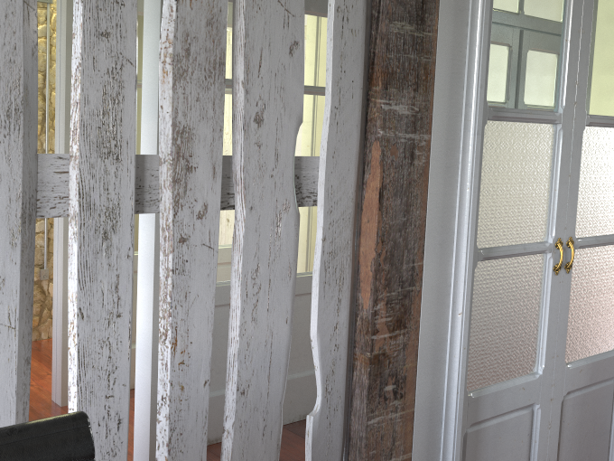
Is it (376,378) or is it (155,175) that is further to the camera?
(376,378)

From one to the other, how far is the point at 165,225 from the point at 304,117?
3455mm

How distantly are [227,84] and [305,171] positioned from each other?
1686 millimetres

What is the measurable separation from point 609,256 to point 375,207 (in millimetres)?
1229

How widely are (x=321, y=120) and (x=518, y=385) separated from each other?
275 cm

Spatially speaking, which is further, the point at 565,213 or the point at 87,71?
the point at 565,213

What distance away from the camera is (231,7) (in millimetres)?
4399

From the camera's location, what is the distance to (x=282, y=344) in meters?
1.88

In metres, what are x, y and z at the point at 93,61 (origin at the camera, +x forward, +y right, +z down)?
(1.50, -0.40, -0.32)

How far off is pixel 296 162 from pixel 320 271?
0.89 feet

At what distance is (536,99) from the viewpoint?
7.87 feet

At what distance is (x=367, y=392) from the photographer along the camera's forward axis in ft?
6.63

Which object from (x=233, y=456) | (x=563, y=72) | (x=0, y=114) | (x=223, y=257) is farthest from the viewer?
(x=223, y=257)

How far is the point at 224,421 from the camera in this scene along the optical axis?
1.83 meters

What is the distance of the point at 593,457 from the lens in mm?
2888

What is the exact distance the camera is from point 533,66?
2366mm

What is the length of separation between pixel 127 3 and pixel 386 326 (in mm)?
1001

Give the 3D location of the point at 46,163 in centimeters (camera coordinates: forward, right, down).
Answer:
(149, -48, -12)

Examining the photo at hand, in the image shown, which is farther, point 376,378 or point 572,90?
point 572,90

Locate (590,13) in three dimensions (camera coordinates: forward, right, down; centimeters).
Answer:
(249, 90, -69)

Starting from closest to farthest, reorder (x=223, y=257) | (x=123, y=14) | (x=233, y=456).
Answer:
(x=123, y=14) < (x=233, y=456) < (x=223, y=257)

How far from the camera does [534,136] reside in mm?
2417

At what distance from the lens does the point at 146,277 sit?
3.30 metres
